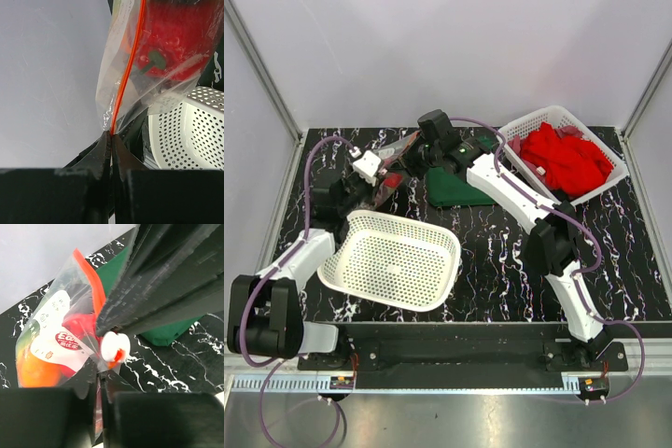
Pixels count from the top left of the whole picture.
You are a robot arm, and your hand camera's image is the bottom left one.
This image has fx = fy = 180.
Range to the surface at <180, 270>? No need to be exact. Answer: 66 mm
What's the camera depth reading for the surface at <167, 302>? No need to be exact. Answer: 82 mm
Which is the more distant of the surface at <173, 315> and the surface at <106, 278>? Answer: The surface at <106, 278>
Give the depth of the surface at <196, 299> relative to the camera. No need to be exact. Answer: 81 mm
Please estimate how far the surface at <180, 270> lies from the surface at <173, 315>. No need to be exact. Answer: 27 mm
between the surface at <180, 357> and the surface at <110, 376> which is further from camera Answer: The surface at <180, 357>
